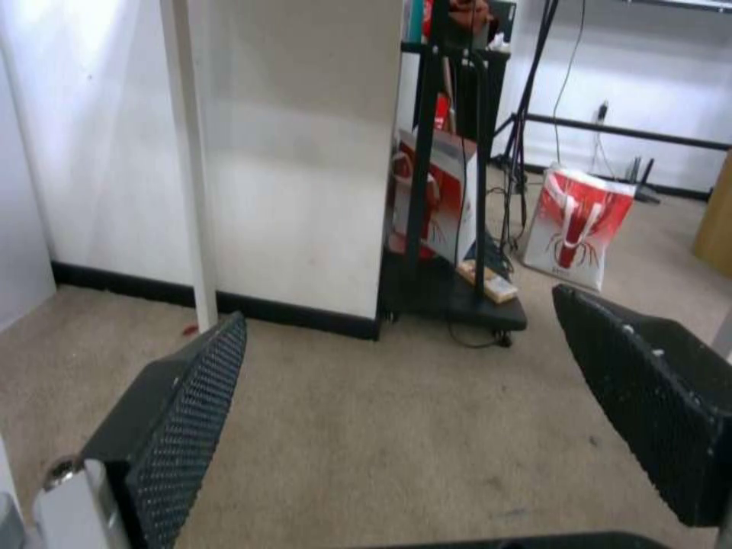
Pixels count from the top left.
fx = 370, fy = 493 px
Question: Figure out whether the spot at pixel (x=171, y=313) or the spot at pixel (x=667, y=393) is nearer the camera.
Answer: The spot at pixel (x=667, y=393)

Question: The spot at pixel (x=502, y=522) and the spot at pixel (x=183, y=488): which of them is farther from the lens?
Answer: The spot at pixel (x=502, y=522)

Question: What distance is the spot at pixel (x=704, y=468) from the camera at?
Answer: 6.6 centimetres

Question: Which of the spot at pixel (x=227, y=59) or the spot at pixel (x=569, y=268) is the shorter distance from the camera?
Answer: The spot at pixel (x=227, y=59)

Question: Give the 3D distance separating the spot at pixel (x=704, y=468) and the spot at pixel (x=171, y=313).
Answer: 107.9 centimetres

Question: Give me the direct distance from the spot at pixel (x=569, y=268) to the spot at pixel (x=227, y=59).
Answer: 126.6 centimetres

